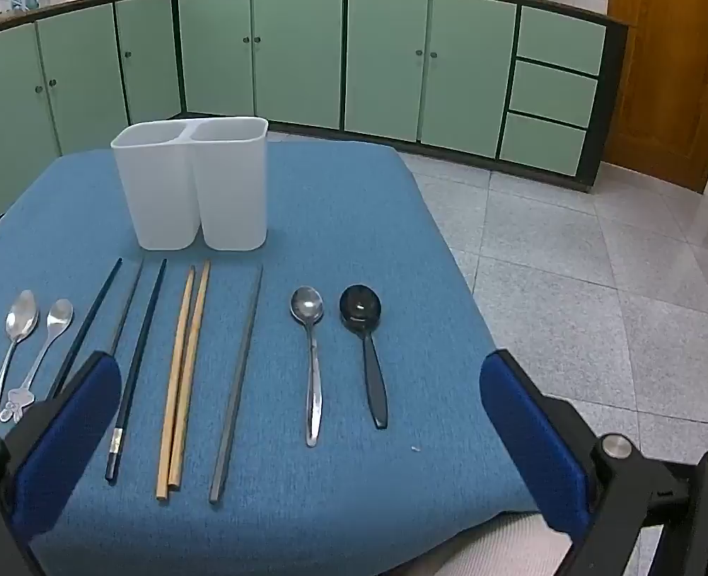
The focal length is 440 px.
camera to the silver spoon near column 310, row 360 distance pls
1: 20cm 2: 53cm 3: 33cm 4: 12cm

3

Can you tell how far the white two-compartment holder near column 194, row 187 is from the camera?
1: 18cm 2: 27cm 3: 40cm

3

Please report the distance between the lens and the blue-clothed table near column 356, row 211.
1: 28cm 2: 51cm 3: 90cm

2

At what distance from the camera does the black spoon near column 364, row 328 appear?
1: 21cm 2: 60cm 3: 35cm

3

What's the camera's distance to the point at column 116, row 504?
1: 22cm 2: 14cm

1

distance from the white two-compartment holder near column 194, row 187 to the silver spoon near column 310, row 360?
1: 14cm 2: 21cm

2

